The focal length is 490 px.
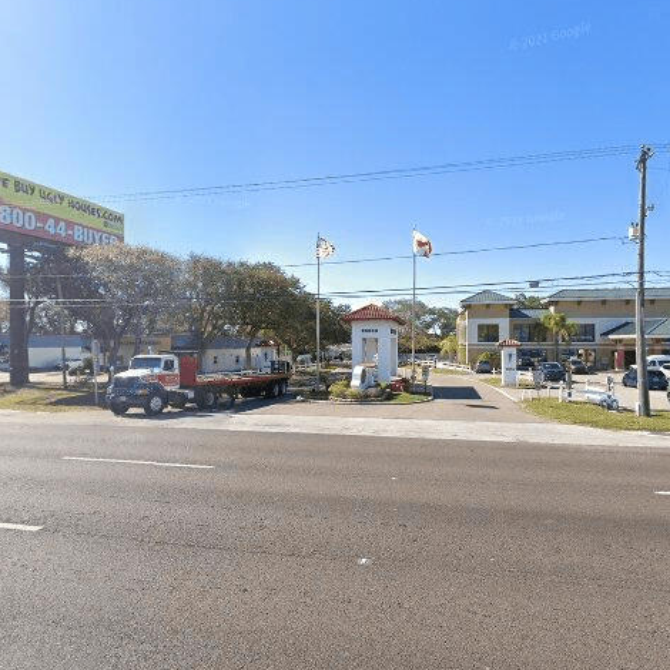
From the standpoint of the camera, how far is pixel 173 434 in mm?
14839

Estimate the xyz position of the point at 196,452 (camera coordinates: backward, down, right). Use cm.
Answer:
(-1163, 277, -323)

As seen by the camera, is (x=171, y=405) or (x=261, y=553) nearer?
(x=261, y=553)

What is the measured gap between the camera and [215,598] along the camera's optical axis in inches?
180

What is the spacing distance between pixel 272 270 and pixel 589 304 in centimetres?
3932

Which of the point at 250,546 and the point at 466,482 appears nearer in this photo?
the point at 250,546

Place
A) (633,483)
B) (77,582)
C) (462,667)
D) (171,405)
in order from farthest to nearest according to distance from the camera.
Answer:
(171,405)
(633,483)
(77,582)
(462,667)

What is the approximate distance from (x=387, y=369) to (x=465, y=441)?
16319 mm

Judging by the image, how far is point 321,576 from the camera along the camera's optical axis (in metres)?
4.98

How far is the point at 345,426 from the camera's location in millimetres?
16768

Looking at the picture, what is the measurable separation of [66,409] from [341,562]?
2256 cm

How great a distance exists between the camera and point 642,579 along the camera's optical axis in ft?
15.9

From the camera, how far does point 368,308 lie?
30.1 metres

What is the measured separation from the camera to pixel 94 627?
161 inches

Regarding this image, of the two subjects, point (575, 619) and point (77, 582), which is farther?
point (77, 582)

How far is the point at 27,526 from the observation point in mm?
6551

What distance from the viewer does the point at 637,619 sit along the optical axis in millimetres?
4072

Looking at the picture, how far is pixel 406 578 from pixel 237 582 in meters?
1.69

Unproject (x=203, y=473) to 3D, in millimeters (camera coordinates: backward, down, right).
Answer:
(-9445, 2656, -2490)

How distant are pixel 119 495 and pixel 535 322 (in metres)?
60.3

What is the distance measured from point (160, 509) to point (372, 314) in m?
23.1

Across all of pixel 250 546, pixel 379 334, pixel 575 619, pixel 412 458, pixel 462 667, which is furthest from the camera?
pixel 379 334

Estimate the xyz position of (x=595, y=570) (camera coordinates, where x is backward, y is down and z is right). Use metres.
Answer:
(-5.03, 2.47, 2.73)
